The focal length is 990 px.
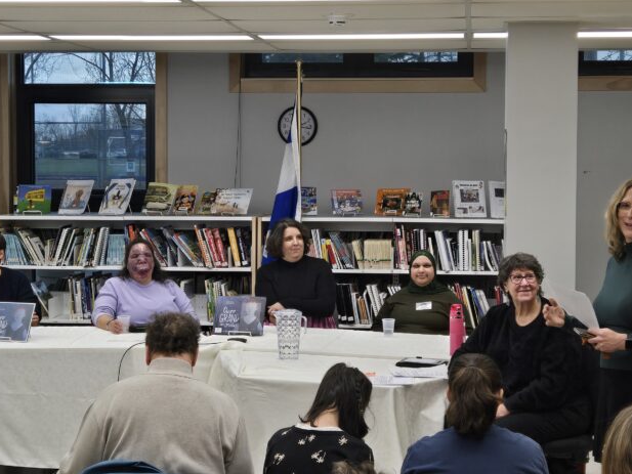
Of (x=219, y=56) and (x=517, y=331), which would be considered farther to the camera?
(x=219, y=56)

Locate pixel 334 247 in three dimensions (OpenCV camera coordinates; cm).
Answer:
(14, 8, 771)

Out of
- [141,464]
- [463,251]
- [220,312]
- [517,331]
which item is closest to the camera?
[141,464]

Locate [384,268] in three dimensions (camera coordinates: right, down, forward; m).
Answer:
(0.53, 0.25, 7.65)

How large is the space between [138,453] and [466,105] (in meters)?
5.52

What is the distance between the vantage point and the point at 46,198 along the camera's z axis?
8.06m

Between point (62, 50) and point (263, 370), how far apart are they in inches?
152

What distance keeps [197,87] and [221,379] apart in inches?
149

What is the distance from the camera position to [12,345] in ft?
17.6

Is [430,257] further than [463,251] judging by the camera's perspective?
No

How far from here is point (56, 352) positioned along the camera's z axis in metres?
5.28

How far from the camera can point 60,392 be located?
208 inches

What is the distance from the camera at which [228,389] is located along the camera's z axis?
4.98 metres

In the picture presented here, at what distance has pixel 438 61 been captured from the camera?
8127mm

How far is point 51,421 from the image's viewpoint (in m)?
5.33

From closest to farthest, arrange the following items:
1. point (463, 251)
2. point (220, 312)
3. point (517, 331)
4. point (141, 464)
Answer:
point (141, 464) < point (517, 331) < point (220, 312) < point (463, 251)

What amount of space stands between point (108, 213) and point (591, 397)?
454 cm

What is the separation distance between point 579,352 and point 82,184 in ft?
15.8

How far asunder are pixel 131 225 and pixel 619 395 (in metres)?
4.65

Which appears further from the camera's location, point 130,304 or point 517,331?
point 130,304

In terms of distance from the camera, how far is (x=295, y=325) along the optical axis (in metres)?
5.05

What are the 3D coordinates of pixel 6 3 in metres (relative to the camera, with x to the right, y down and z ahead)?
(-1.69, -1.28, 5.40)

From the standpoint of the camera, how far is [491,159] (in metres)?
8.06
